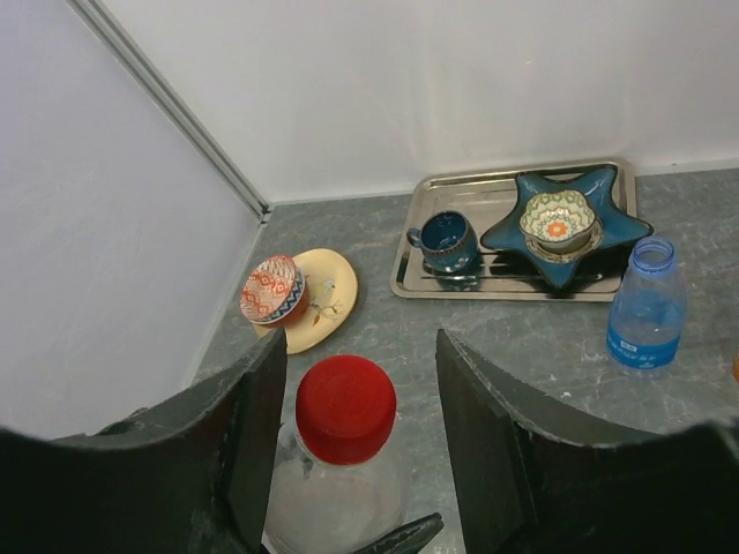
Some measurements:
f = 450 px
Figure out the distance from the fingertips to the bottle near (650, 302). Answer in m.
0.352 m.
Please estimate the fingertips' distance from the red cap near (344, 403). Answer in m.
0.023 m.
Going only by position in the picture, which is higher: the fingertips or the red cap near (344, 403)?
The fingertips.
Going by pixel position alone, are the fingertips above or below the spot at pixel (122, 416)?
Above.
